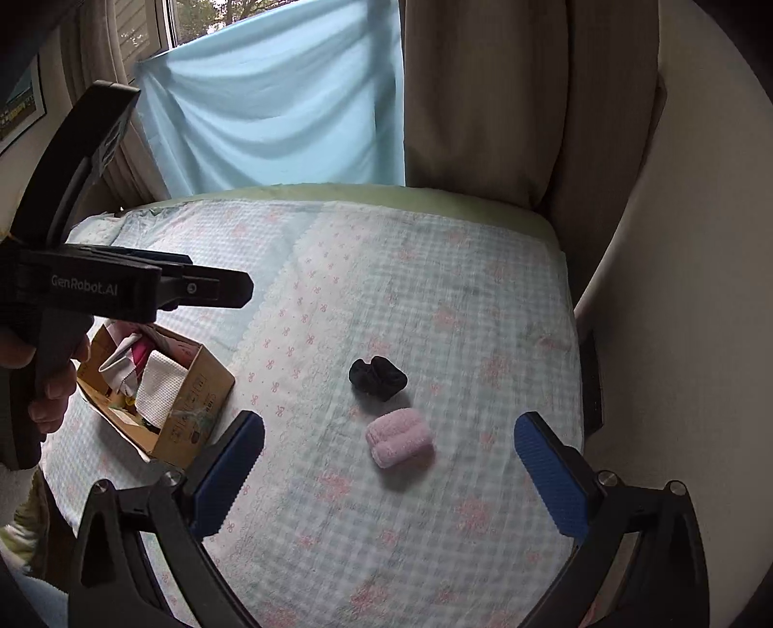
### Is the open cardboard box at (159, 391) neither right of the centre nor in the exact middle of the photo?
yes

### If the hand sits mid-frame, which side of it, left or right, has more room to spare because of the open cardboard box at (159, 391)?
right

